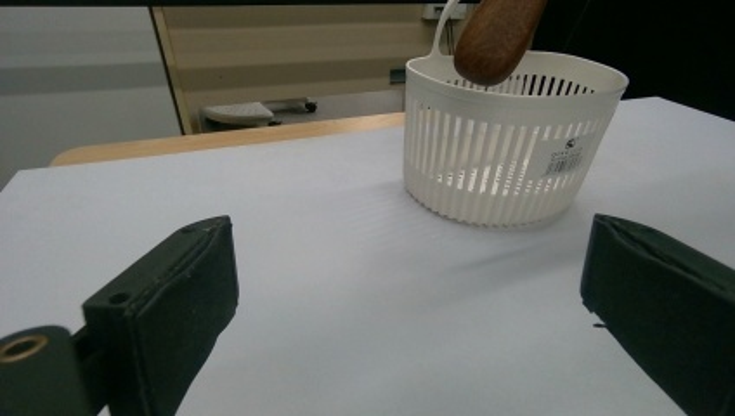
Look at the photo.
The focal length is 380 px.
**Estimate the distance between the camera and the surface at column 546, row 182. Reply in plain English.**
The surface at column 546, row 182 appears at a camera distance of 10.2 inches.

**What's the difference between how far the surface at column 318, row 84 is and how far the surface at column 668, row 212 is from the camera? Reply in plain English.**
Subtracting the depth of the surface at column 668, row 212 from that of the surface at column 318, row 84 gives 45.0 inches.

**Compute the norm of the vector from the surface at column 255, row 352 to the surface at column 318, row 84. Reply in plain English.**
From the surface at column 255, row 352 to the surface at column 318, row 84 it is 54.5 inches.

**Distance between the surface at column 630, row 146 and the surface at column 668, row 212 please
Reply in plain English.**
The surface at column 630, row 146 and the surface at column 668, row 212 sit about 5.5 inches from each other.

